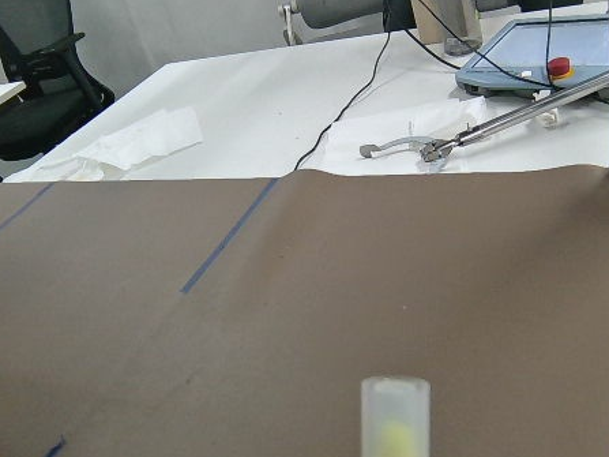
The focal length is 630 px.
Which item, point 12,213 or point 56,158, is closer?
point 12,213

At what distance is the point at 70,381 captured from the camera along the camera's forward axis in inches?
22.04

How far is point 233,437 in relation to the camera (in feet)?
1.464

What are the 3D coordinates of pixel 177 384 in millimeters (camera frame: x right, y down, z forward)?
(-102, 125, 511)

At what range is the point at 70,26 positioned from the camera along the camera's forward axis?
9.559 ft

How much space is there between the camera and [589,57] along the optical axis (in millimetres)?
883

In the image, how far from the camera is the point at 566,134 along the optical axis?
2.630 feet

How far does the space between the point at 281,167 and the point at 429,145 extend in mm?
247

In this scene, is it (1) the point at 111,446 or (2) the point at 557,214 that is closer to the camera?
(1) the point at 111,446

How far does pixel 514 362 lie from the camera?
1.360ft

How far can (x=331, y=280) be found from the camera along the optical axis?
21.75 inches

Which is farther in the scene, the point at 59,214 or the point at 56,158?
the point at 56,158

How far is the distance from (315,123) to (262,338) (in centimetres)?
62.7

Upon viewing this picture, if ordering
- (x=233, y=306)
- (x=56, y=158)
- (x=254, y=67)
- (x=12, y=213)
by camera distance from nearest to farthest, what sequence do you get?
(x=233, y=306) → (x=12, y=213) → (x=56, y=158) → (x=254, y=67)

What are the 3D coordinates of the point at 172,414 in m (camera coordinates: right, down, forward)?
(-0.101, 0.142, 0.484)

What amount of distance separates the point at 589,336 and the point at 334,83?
870 millimetres

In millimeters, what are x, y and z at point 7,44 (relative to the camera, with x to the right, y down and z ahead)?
(-1339, -830, 2947)

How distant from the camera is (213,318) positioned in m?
0.564

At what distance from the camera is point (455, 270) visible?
1.667 feet

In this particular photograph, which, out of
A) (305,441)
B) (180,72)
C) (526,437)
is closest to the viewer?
(526,437)

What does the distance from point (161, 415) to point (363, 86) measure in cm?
79.5

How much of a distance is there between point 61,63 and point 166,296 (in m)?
2.551

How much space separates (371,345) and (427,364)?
0.050 meters
